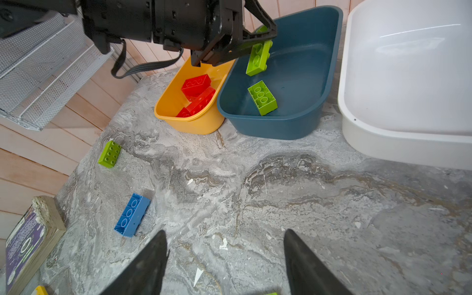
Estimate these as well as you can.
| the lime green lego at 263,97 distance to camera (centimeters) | 30 |
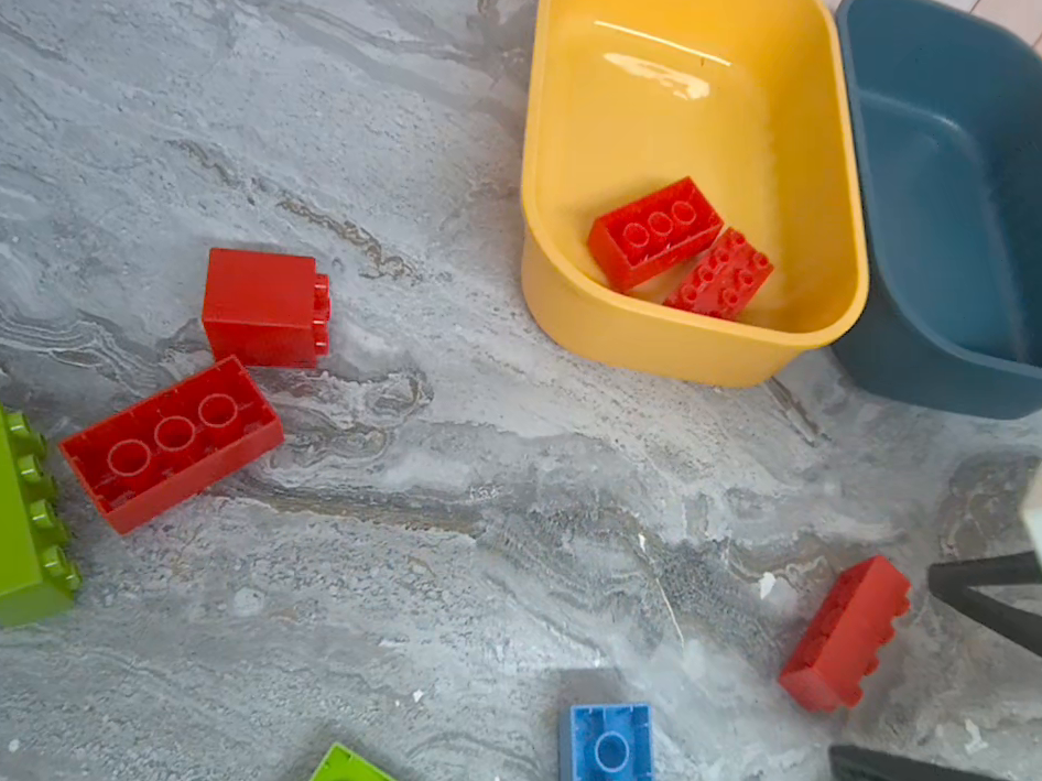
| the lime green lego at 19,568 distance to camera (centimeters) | 23 |
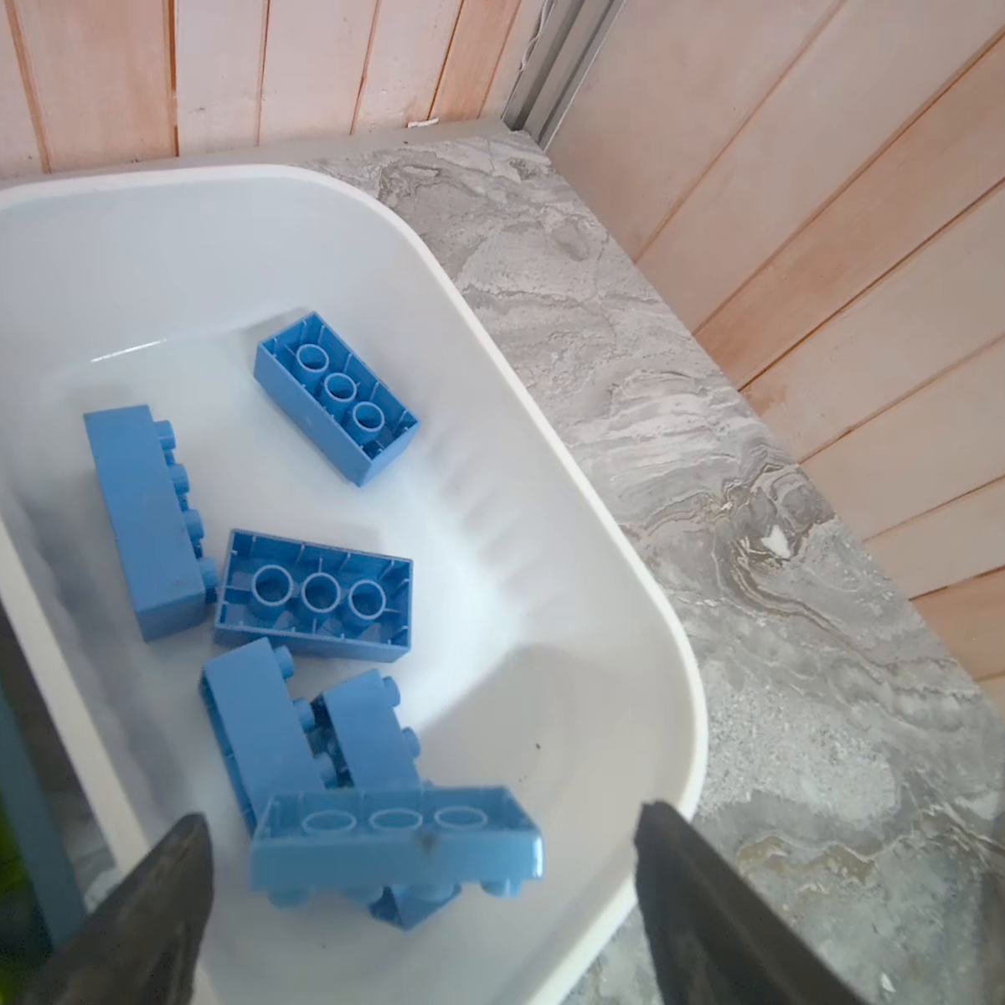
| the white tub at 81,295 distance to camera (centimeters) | 18 |
